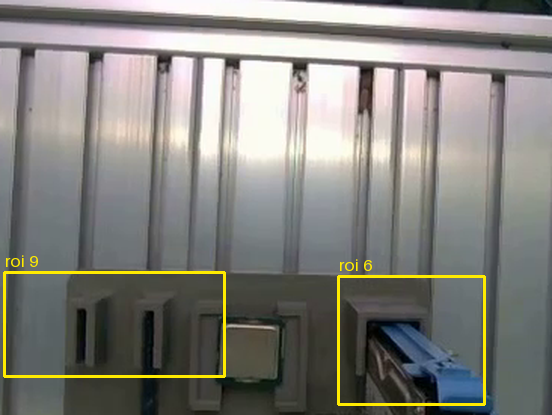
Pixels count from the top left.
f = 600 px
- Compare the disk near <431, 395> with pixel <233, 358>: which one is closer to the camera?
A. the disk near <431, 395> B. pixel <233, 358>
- A
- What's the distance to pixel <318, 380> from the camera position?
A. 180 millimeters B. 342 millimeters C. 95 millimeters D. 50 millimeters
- B
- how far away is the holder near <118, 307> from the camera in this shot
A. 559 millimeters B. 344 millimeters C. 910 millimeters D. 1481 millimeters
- B
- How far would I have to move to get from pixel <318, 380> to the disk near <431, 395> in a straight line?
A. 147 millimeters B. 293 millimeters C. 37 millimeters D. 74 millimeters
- A
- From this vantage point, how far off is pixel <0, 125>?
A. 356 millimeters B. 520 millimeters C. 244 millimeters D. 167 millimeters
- A
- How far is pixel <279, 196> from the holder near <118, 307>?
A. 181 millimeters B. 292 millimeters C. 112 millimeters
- C
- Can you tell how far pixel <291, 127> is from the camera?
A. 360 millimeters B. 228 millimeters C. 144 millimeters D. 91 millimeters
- A
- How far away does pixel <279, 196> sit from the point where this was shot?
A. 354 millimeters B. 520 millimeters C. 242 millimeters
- A
